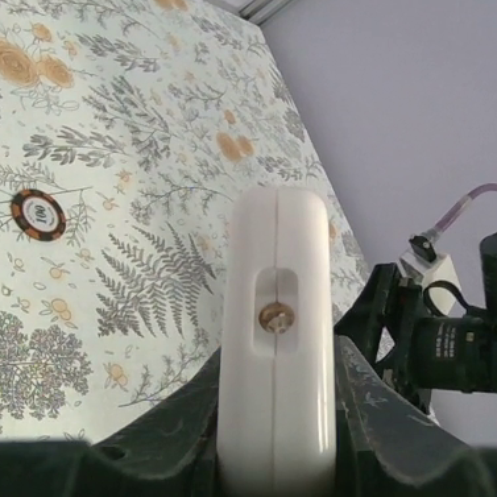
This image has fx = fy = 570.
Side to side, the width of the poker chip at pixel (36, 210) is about 4.0 centimeters.
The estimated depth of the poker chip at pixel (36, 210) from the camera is 39.5 centimeters.
